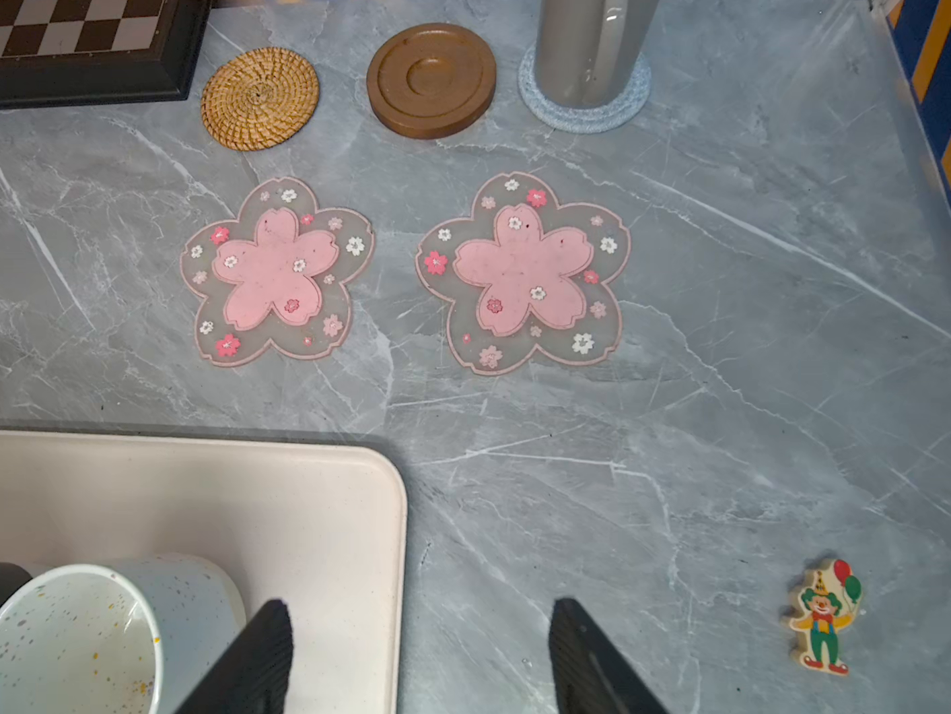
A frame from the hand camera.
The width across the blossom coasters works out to 0.14 metres.
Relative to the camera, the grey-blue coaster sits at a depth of 0.36 metres.
